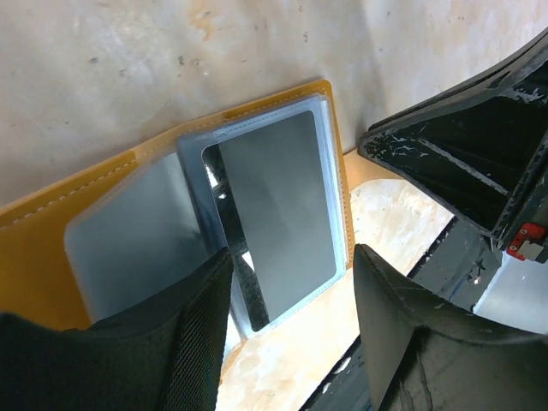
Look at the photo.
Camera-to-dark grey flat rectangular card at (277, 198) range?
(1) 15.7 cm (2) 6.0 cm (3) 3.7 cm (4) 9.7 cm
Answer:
(1)
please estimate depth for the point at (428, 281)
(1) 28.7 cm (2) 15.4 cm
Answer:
(1)
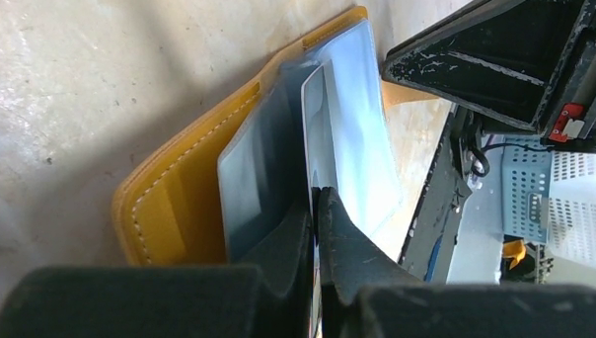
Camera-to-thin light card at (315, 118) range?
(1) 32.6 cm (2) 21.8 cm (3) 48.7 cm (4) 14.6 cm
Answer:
(4)
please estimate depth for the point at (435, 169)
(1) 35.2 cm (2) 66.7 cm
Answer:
(1)
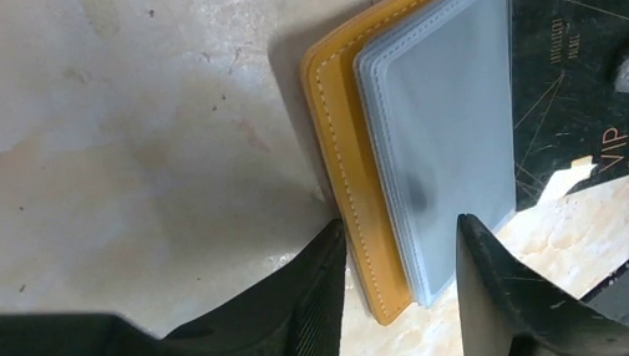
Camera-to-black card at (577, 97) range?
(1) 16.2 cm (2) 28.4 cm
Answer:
(1)
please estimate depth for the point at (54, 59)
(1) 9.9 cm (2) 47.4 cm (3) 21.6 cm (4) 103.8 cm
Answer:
(1)
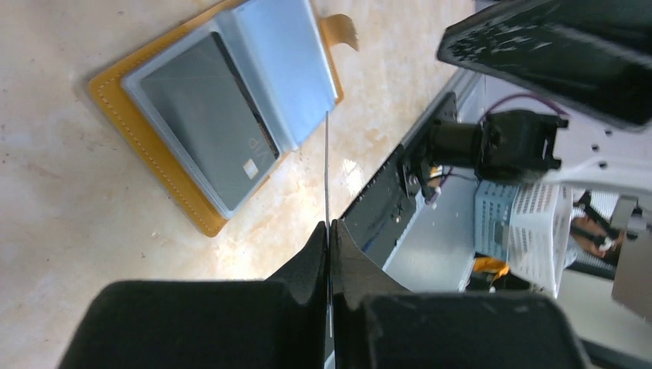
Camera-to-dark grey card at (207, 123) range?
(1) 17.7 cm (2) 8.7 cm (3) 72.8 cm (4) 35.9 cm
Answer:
(1)
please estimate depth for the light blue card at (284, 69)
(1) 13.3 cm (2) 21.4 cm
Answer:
(2)
